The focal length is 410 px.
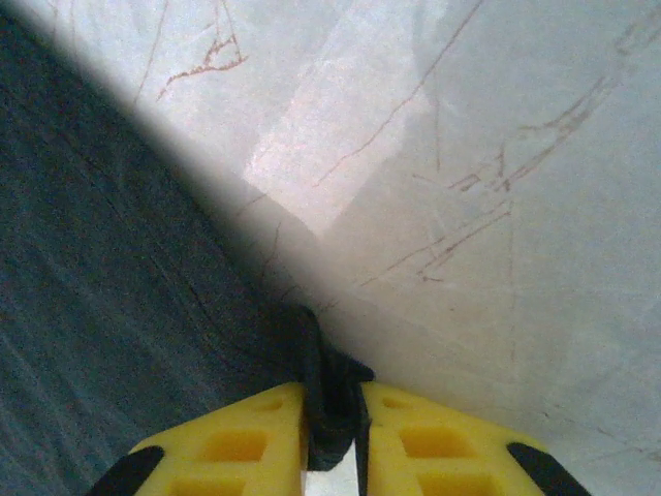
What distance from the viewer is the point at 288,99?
0.065m

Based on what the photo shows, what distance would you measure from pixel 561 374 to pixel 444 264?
2.8 cm

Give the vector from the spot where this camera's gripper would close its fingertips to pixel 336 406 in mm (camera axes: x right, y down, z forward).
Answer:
(1, -2, -7)

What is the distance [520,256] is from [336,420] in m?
0.048

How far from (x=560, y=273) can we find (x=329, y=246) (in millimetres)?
38

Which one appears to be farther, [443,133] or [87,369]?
[87,369]

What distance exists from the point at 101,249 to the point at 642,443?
11.9 cm

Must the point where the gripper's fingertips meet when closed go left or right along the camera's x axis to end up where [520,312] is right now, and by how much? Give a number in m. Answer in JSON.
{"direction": "right", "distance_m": 0.030}

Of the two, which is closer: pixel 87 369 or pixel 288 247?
pixel 288 247

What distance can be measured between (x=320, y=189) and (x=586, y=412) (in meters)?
0.061

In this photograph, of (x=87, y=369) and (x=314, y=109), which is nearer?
(x=314, y=109)

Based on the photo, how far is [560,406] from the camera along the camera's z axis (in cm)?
7.2

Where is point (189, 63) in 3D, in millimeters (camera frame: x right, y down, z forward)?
(-23, -32, 69)

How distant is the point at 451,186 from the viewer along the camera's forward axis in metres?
0.061

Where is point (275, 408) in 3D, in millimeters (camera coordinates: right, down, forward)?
(-10, 30, 77)

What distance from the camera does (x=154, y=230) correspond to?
0.289 ft

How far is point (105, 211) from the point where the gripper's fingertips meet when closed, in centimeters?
6.8

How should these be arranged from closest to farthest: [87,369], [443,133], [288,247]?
[443,133] < [288,247] < [87,369]

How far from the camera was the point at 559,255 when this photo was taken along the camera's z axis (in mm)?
59

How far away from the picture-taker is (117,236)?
9.5 centimetres

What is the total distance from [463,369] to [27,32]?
10.8 cm

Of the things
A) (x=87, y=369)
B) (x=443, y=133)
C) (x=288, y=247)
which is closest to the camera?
(x=443, y=133)

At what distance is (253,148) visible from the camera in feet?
0.236

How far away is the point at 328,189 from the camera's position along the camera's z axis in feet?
0.229

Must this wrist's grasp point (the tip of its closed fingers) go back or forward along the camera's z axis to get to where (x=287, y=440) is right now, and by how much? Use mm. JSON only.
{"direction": "back", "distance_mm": 28}

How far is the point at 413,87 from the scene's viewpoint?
56 mm

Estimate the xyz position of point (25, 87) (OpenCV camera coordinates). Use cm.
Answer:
(-6.4, -3.4, 8.5)
